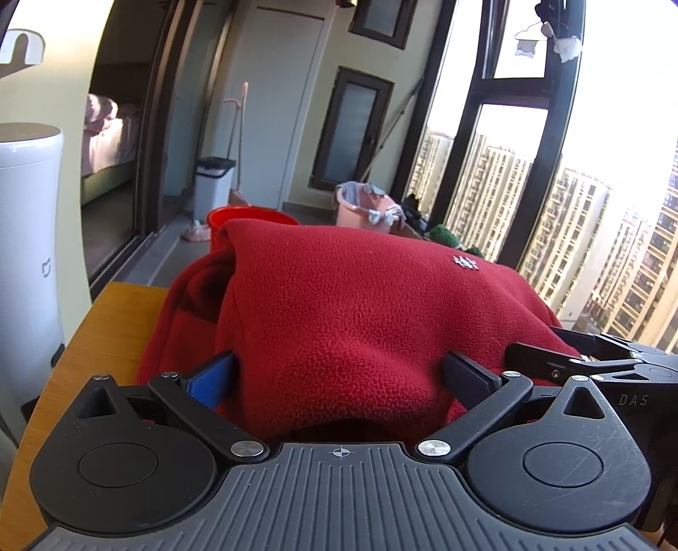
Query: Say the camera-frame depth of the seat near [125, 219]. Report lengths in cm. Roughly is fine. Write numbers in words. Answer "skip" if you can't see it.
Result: skip
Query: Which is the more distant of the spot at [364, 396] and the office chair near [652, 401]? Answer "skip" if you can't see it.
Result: skip
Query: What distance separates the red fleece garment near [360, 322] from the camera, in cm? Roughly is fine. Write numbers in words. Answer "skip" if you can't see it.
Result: thirteen centimetres
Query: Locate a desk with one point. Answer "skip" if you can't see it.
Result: [110, 318]
